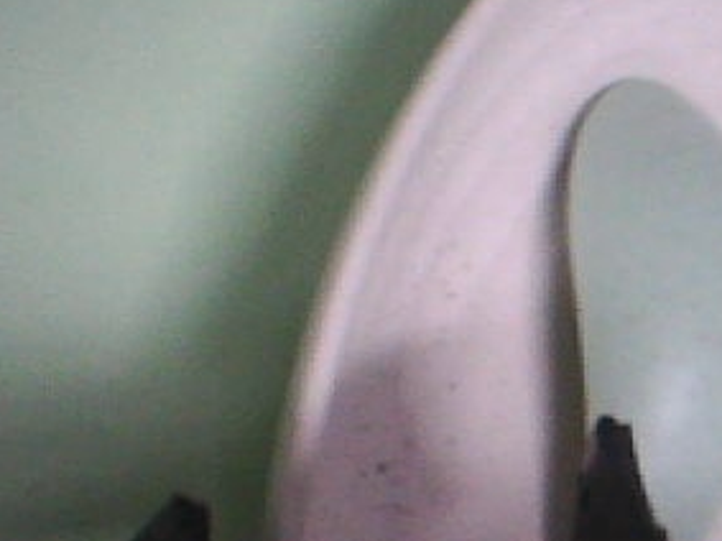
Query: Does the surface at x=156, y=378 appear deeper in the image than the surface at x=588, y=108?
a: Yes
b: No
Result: b
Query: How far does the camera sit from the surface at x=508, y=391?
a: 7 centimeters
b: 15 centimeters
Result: b
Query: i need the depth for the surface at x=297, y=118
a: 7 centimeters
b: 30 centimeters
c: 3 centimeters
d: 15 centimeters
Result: d
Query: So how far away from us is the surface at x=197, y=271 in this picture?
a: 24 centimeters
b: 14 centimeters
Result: b
